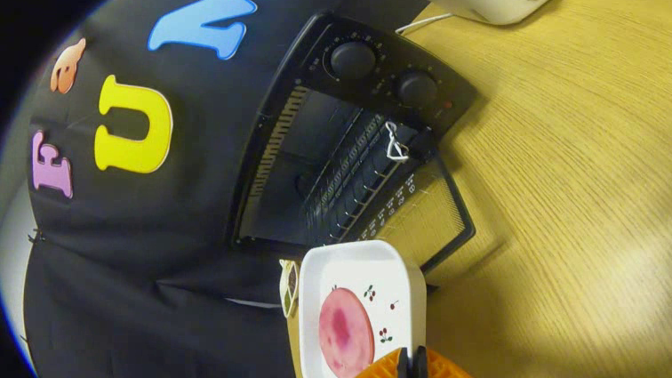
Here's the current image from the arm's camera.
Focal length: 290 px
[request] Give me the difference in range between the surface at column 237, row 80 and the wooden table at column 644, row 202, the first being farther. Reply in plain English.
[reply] The surface at column 237, row 80 sits 542 millimeters further back.
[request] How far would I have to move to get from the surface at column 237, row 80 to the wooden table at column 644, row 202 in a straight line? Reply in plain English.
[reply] About 772 millimeters apart.
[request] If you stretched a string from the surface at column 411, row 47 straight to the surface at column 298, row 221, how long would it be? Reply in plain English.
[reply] approx 309 millimeters
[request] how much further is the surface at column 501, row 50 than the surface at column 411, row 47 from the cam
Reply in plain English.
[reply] The surface at column 501, row 50 is farther by 40 millimeters.
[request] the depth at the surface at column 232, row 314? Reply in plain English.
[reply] Roughly 904 millimeters.
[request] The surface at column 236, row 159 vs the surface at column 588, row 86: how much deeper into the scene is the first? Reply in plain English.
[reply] The surface at column 236, row 159 is farther by 617 millimeters.
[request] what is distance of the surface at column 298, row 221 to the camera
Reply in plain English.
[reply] 424 millimeters from the camera.
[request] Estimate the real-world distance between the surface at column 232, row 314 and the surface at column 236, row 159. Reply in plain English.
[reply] About 614 millimeters apart.
